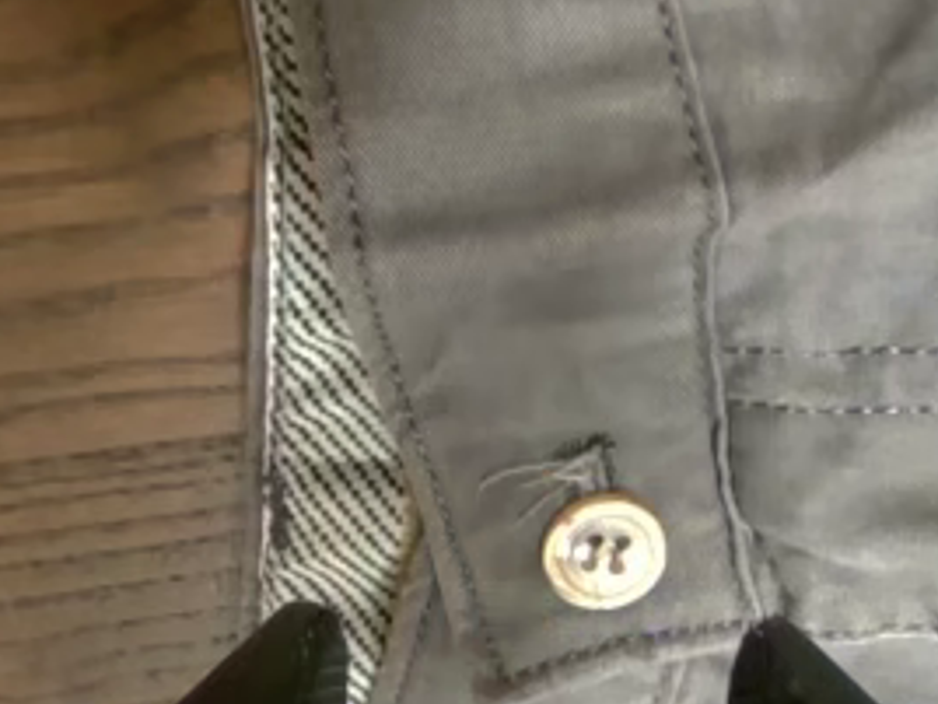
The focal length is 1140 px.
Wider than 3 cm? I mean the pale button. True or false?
False

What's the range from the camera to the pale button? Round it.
15 cm

